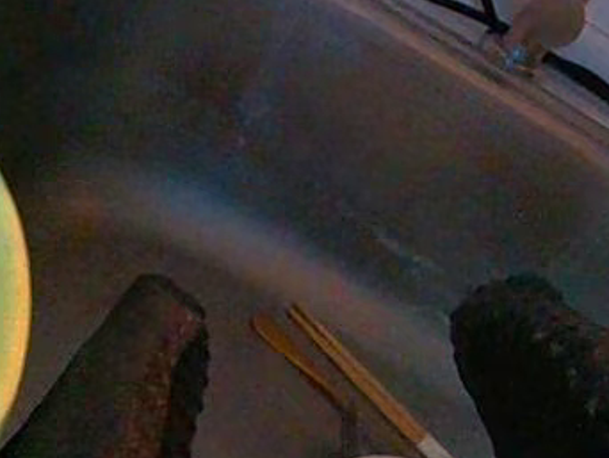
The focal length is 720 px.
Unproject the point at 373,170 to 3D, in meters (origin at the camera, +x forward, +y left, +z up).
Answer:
(0.424, -0.040, 0.035)

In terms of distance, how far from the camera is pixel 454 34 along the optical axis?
0.42m

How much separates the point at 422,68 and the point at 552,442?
34.0cm

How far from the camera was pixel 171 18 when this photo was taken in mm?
358

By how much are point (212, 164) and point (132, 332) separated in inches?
13.50

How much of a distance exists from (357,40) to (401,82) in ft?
0.11

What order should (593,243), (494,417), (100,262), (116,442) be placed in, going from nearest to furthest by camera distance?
1. (116,442)
2. (494,417)
3. (100,262)
4. (593,243)

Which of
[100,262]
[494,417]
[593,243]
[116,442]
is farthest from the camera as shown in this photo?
[593,243]

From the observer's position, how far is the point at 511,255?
445mm

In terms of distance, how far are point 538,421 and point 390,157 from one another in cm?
34.8

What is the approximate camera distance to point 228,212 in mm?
426

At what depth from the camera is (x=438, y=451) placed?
1.386ft

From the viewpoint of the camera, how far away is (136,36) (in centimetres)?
34.9

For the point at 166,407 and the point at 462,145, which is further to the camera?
the point at 462,145

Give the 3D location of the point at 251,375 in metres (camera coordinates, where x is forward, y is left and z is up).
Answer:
(0.392, 0.030, -0.082)

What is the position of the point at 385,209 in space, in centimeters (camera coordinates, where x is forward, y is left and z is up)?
(43.6, -4.9, 1.2)

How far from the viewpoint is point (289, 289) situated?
1.429 ft

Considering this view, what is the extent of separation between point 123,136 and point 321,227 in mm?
132

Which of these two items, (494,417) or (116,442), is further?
(494,417)

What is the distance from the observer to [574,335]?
7.8cm

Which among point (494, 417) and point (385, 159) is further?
point (385, 159)

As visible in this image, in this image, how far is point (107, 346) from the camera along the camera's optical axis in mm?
75

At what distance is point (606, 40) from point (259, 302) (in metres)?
0.29
